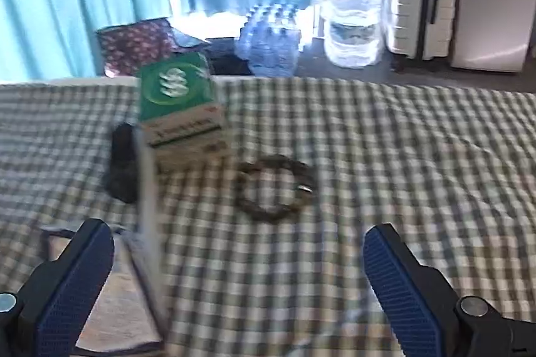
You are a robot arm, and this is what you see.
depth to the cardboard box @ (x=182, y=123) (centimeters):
34.6
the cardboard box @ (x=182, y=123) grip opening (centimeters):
7.2
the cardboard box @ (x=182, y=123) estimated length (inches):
4.2
